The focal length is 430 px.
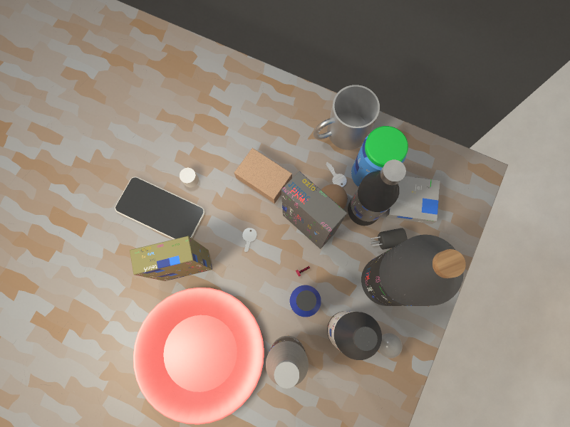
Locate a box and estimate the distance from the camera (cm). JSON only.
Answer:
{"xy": [311, 210], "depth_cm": 60.3}

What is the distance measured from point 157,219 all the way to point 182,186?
0.076 m

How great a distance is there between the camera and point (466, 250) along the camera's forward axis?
76.6cm

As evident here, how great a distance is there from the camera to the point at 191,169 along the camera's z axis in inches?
30.40

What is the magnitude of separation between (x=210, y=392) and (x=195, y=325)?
0.112 metres

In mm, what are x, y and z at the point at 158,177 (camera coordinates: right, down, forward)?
(-237, -67, 800)

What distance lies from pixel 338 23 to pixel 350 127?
367 millimetres

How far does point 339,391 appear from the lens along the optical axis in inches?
28.23

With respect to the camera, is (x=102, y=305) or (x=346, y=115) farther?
(x=346, y=115)

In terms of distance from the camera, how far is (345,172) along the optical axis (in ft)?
2.621

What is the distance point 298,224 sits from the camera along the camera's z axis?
73.0 centimetres

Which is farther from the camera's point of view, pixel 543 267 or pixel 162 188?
pixel 543 267

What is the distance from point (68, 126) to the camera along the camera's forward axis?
0.824 m

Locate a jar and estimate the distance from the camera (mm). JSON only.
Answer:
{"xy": [379, 151], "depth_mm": 651}

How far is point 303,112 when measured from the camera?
0.826 m

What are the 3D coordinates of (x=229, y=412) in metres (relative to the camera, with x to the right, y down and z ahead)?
(-0.090, 0.324, 0.695)

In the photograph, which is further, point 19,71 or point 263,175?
point 19,71

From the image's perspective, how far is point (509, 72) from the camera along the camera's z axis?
859 millimetres

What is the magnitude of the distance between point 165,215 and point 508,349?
3.941ft
